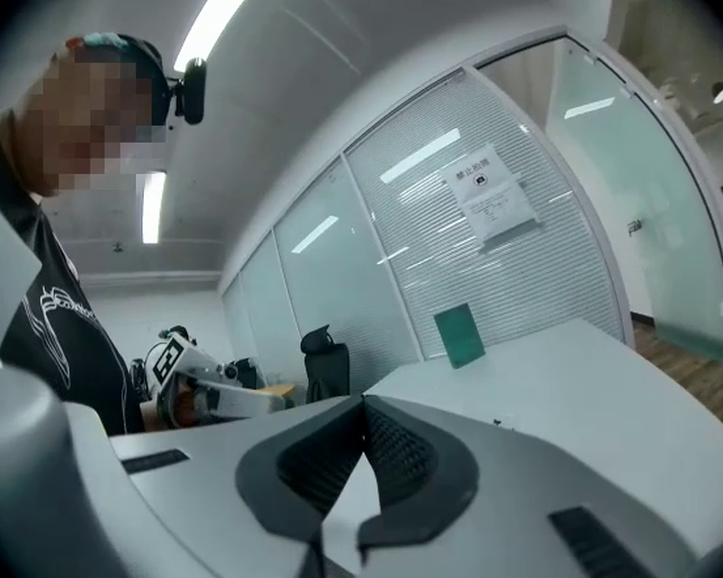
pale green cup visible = no
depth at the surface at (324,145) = 1.5 m
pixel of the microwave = microwave not found
